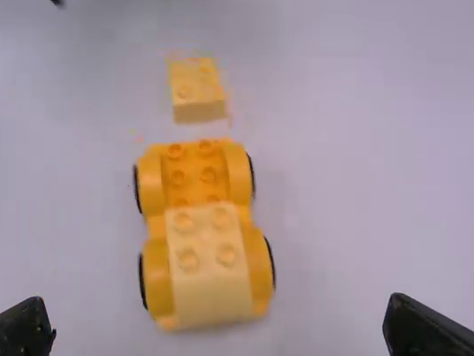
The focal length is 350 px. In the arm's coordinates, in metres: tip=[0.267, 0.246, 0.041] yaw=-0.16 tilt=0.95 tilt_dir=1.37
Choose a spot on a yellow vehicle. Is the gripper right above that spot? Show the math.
Yellow vehicle: pixel (207, 269)
Spot straight below the gripper: (208, 342)
Error right in the image ≈ -0.002 m
Error up in the image ≈ 0.024 m
Image right, in the arm's axes = (cos(yaw), sin(yaw)) = (cos(-0.16), sin(-0.16)) = (0.987, -0.159)
Image up, in the arm's axes = (-sin(yaw), cos(yaw)) = (0.159, 0.987)
Move = error right × image right + error up × image up = -0.002 × (0.987, -0.159) + 0.024 × (0.159, 0.987) = (0.002, 0.024) m
Goal = tip + move = (0.267, 0.246) + (0.002, 0.024) = (0.269, 0.270) m
Distance to move = √(0.002² + 0.024²) = 0.024 m
Lined up (within 0.02 m)? 0.024 ≥ 0.02, so no
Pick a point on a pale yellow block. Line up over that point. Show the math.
Pale yellow block: pixel (205, 240)
Spot straight below the gripper: (208, 342)
Error right in the image ≈ -0.003 m
Error up in the image ≈ 0.037 m
Image right, in the arm's axes = (cos(yaw), sin(yaw)) = (cos(-0.16), sin(-0.16)) = (0.987, -0.159)
Image up, in the arm's axes = (-sin(yaw), cos(yaw)) = (0.159, 0.987)
Move = error right × image right + error up × image up = -0.003 × (0.987, -0.159) + 0.037 × (0.159, 0.987) = (0.003, 0.037) m
Goal = tip + move = (0.267, 0.246) + (0.003, 0.037) = (0.270, 0.283) m
Distance to move = √(0.003² + 0.037²) = 0.037 m
Already lined up (within 0.02 m)? 0.037 ≥ 0.02, so no
